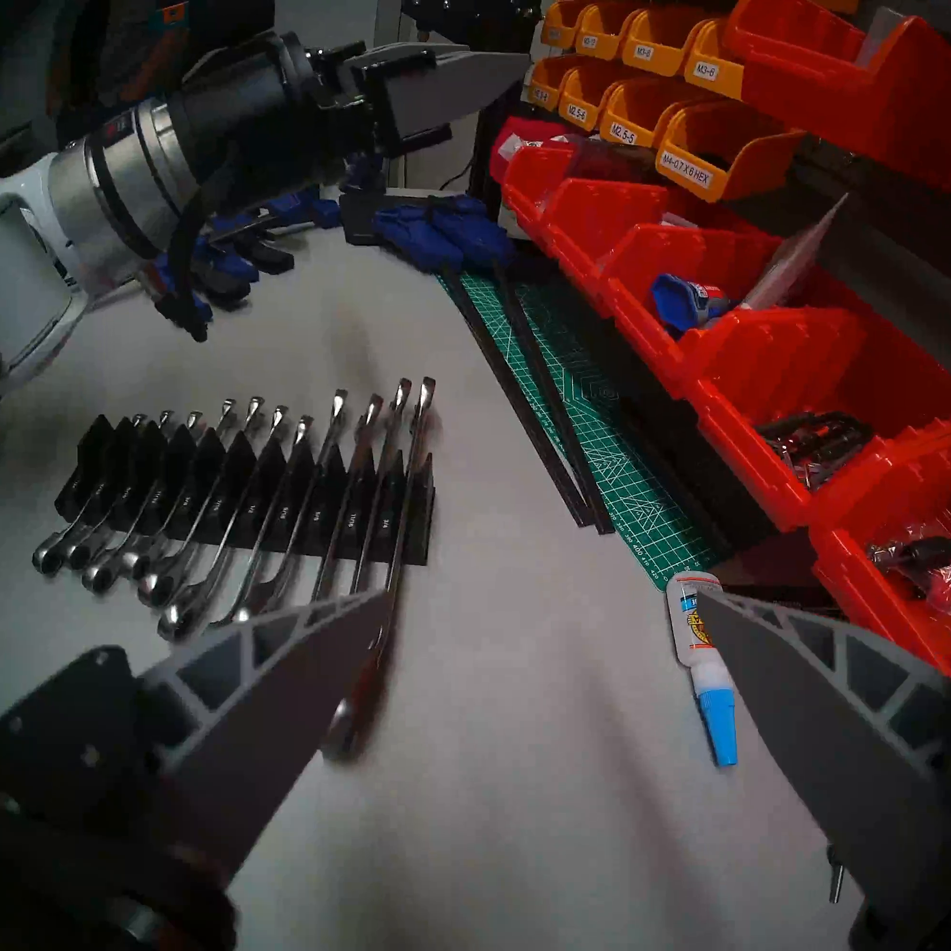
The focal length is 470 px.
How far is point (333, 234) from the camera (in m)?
0.535
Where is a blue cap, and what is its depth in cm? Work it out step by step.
Position in the image: (714, 701)
Edge pixels: (714, 689), (724, 766)
Apparent size = sqrt((724 - 714)^2 + (766 - 689)^2) = 78 px
True size ≈ 3.9 cm
Distance = focal length * true size / apparent size = 470 * 3.9 / 78 = 23.5 cm
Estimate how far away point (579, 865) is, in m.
0.184
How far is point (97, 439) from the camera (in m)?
0.230
